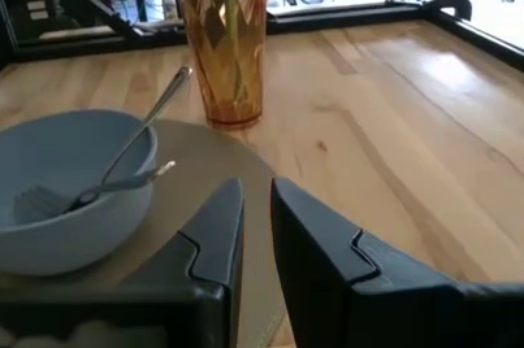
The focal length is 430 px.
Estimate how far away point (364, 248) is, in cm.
6.9
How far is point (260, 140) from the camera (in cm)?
42.7
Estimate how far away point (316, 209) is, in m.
0.09
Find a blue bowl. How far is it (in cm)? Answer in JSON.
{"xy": [53, 151], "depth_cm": 35.4}
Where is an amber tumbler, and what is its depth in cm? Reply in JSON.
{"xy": [224, 26], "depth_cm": 39.1}
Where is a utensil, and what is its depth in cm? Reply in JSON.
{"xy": [42, 204], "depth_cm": 33.9}
